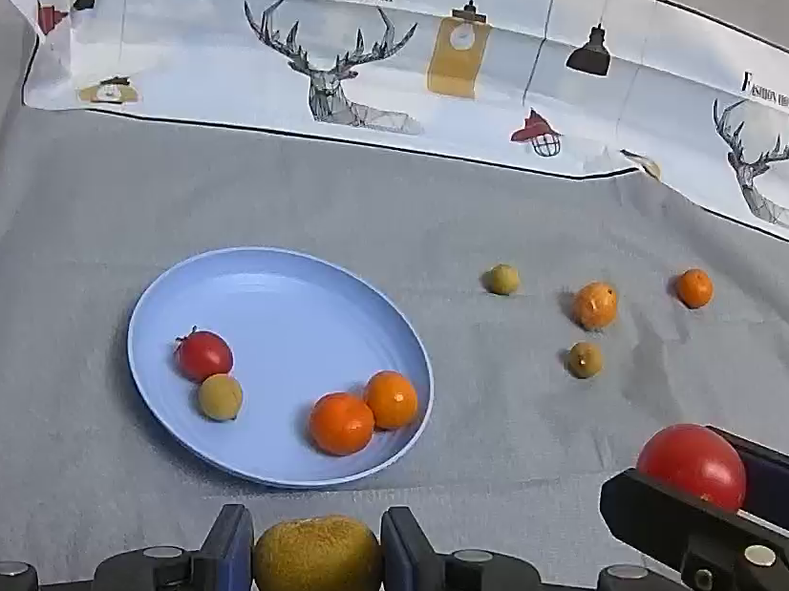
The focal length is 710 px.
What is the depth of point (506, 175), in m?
0.702
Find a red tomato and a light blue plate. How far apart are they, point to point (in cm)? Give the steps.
Red tomato: at (693, 460), depth ≈ 15.2 cm
Light blue plate: at (306, 330), depth ≈ 48.0 cm
Gap in the image plane ≈ 10.7 cm
Depth gap = 48.0 − 15.2 = 32.8 cm
Total distance = √(gap in the image plane² + depth gap²) = √(10.7² + 32.8²) = 34.5 cm
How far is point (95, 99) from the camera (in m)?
0.621
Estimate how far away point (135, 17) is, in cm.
68.1
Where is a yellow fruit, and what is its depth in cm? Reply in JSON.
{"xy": [317, 572], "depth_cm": 12.8}
